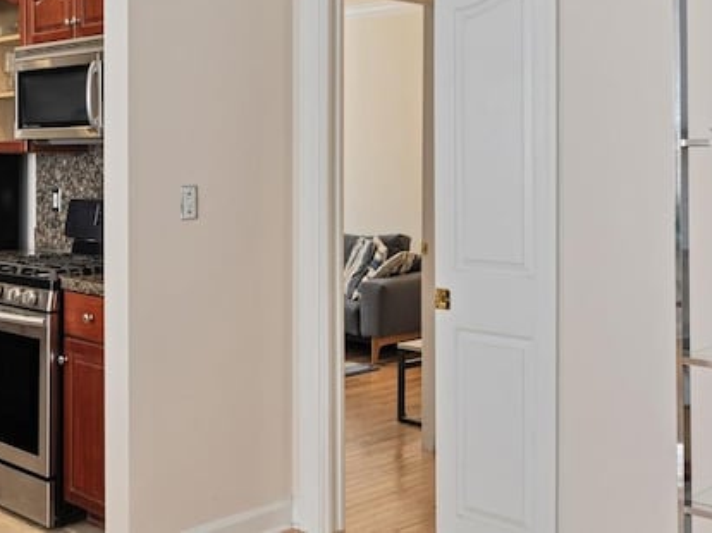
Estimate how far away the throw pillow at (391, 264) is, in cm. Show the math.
Edges: (368, 272), (421, 260)
Physical size ~ 40.0 cm
Size in the image = sqrt((421 - 368)**2 + (272 - 260)**2) = 54 px
Focal length ~ 1000 px
Distance = focal length * physical size / size in the image = 1000 * 40.0 / 54 = 740.7 cm
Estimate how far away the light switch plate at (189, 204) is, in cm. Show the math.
Edges: (189, 184), (189, 220)
Physical size ~ 12.5 cm
Size in the image = 220 - 184 = 36 px
Distance = focal length * physical size / size in the image = 1000 * 12.5 / 36 = 347.2 cm
